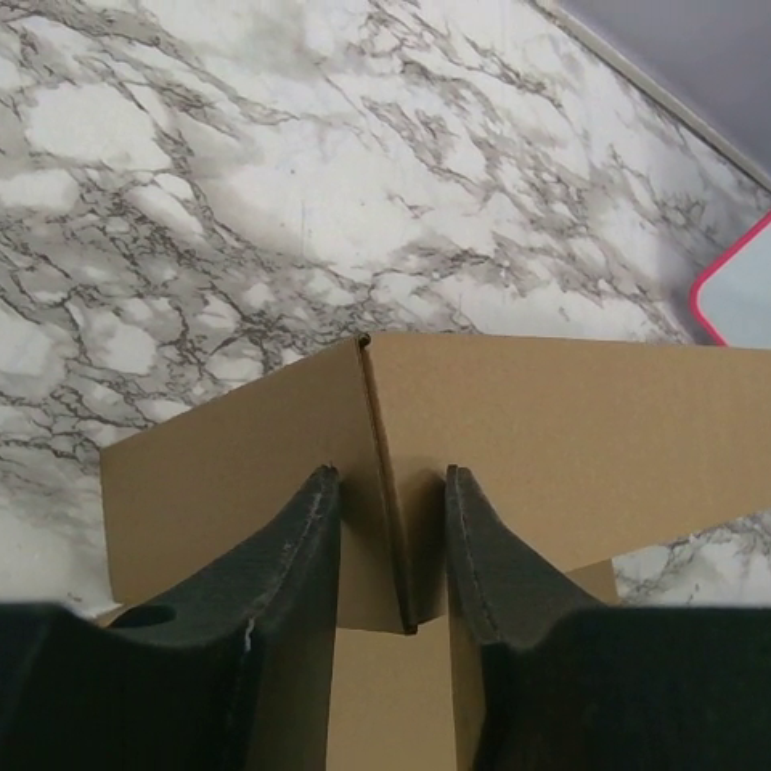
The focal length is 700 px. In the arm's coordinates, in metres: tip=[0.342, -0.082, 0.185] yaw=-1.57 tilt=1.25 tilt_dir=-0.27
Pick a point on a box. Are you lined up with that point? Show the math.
Box: at (632, 442)
Spot straight below the gripper: (393, 481)
Error right in the image ≈ 0.078 m
Error up in the image ≈ 0.018 m
Image right, in the arm's axes = (cos(yaw), sin(yaw)) = (cos(-1.57), sin(-1.57)) = (0.001, -1.000)
Image up, in the arm's axes = (-sin(yaw), cos(yaw)) = (1.000, 0.001)
Move = error right × image right + error up × image up = 0.078 × (0.001, -1.000) + 0.018 × (1.000, 0.001) = (0.018, -0.078) m
New position = tip + move = (0.342, -0.082) + (0.018, -0.078) = (0.360, -0.160) m
Distance to move = √(0.018² + (-0.078)²) = 0.080 m
Lined up (within 0.02 m)? 0.080 ≥ 0.02, so no
